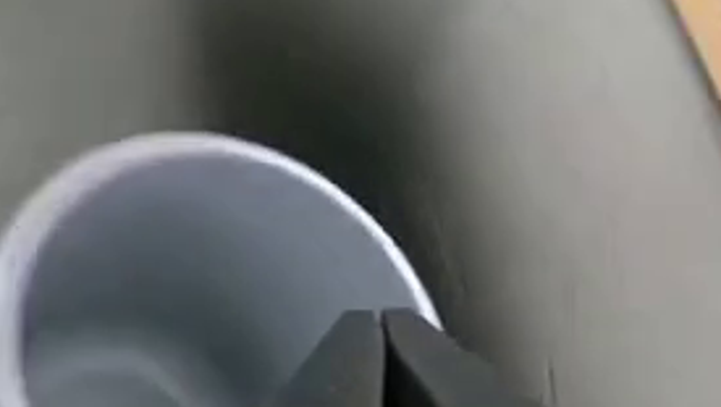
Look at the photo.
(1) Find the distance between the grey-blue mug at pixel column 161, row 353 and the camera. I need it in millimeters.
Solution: ~211 millimeters
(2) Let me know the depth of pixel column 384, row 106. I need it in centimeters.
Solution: ~35.5 centimeters
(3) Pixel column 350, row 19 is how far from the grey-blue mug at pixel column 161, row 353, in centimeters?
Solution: ~20.5 centimeters
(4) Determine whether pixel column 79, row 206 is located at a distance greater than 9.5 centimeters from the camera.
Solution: Yes
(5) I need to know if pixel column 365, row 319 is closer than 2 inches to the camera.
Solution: No
